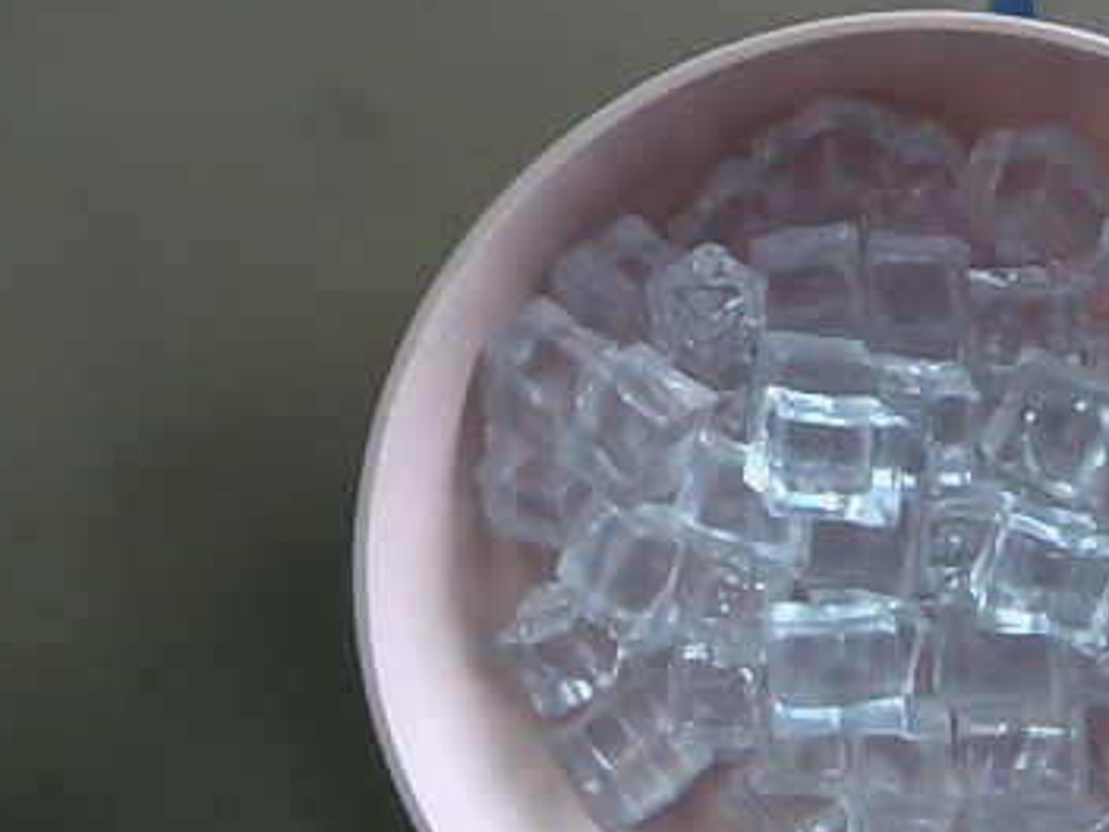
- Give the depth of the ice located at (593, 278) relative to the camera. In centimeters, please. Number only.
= 30.6
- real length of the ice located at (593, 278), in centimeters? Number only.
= 2.6
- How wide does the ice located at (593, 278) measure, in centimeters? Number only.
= 1.9
